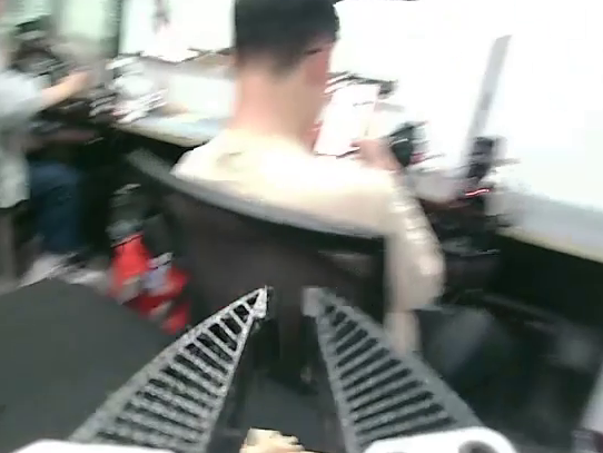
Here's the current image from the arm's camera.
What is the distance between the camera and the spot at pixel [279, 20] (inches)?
26.1

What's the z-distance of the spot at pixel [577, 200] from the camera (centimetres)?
162.2

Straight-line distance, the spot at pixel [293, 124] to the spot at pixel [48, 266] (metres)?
1.697

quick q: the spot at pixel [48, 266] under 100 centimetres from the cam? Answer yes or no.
no

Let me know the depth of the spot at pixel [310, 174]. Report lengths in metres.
0.664

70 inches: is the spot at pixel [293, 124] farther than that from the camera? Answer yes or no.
no

